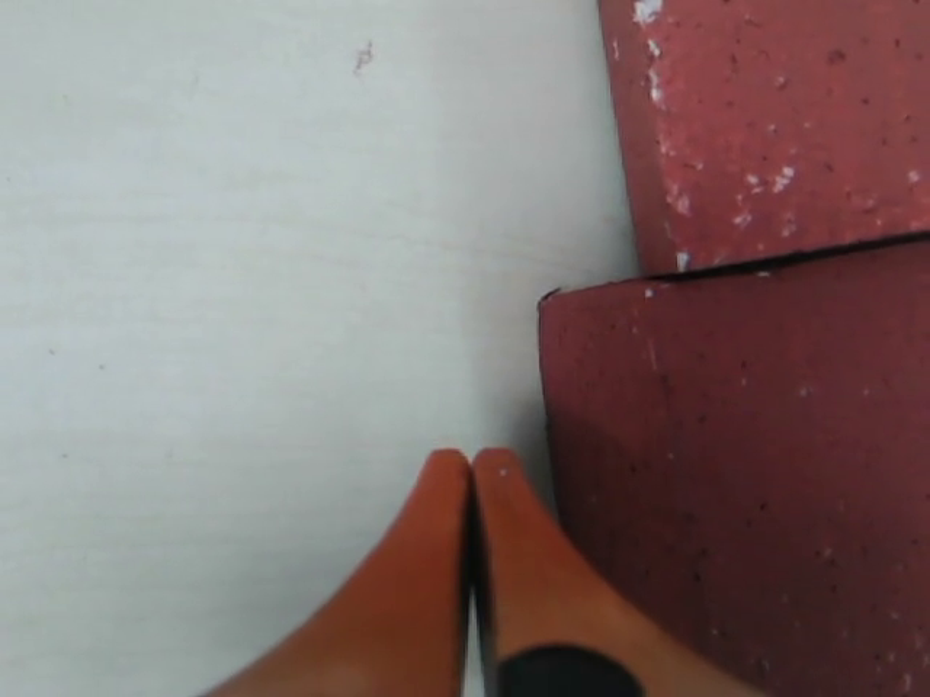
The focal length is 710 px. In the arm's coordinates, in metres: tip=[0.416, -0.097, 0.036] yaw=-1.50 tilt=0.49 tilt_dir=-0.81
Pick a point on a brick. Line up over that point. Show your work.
Brick: pixel (773, 119)
Going straight down, the gripper lands at: (392, 446)
Gap right in the picture ≈ 0.055 m
Gap up in the picture ≈ 0.066 m
Picture right, in the arm's axes = (cos(yaw), sin(yaw)) = (cos(-1.50), sin(-1.50)) = (0.071, -0.997)
Picture up, in the arm's axes = (-sin(yaw), cos(yaw)) = (0.997, 0.071)
Move = gap right * picture right + gap up * picture up = 0.055 * (0.071, -0.997) + 0.066 * (0.997, 0.071) = (0.070, -0.050) m
New position = tip + move = (0.416, -0.097) + (0.070, -0.050) = (0.486, -0.147) m
Distance to move = sqrt(0.070^2 + (-0.050)^2) = 0.086 m
Lined up before the move (within 0.02 m)? 0.086 >= 0.02, so no
